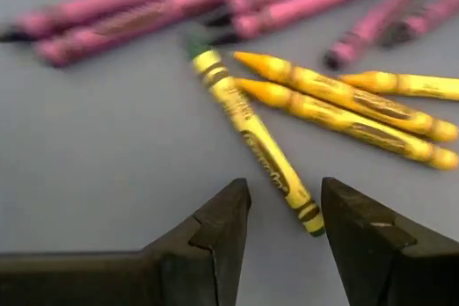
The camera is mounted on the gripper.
Operator: Which one's closer to the fingers, the purple crayon at <358, 38> or the yellow crayon at <276, 69>?
Robot: yellow crayon
Operator: Gripper-to-pink crayon at <86, 40> alignment offset, please. [inches] Use signs: + is right and up.
Robot: [-2.7, 2.2]
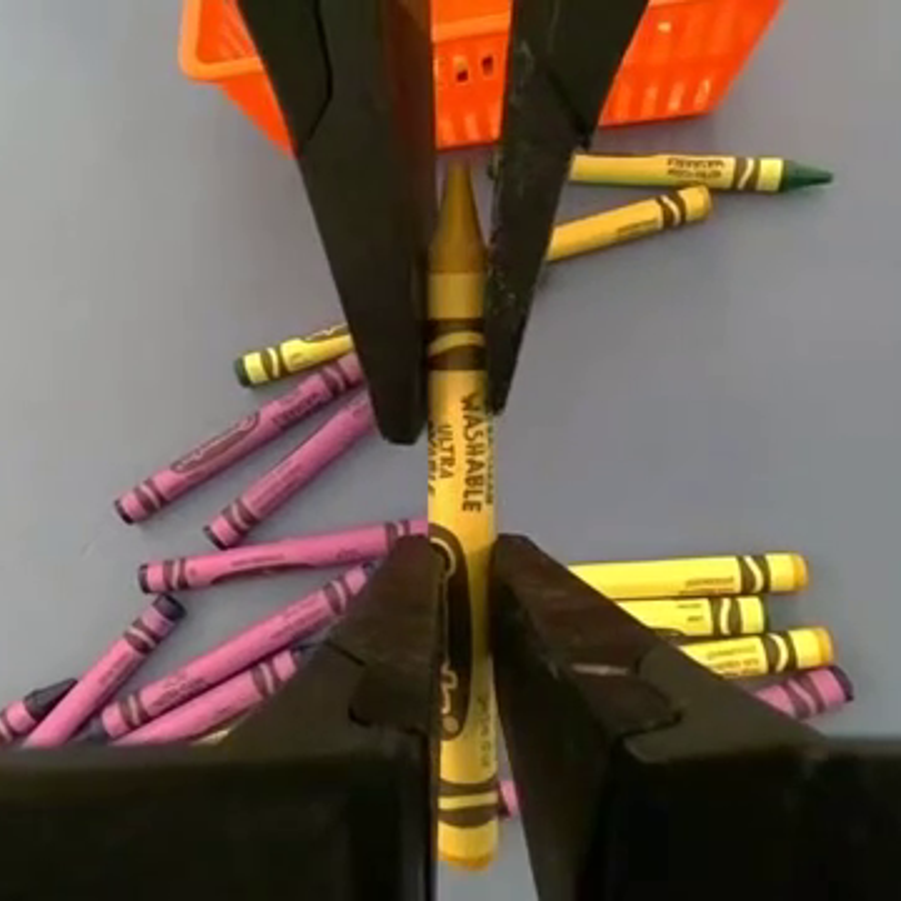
Operator: Which one's closer to the fingers, the yellow-orange crayon at <797, 649> or the orange tray at <697, 36>?
Robot: yellow-orange crayon
Operator: Gripper-to-yellow crayon at <456, 259> alignment offset, please. [inches] Positive means right and up.
Robot: [-0.1, 1.7]
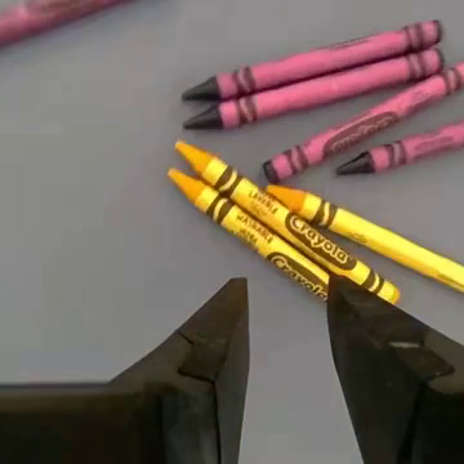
Operator: Gripper-to-pink crayon at <343, 135> alignment offset, please. [inches] Count right and up as positive.
Robot: [0.9, 1.4]
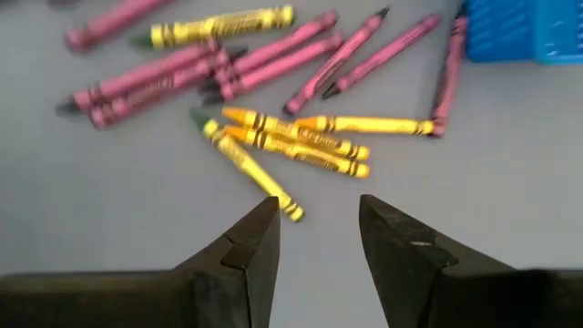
Operator: Gripper-to-purple crayon at <428, 24> alignment offset, please. [inches] Use signs: + is right and up.
Robot: [3.1, 2.8]
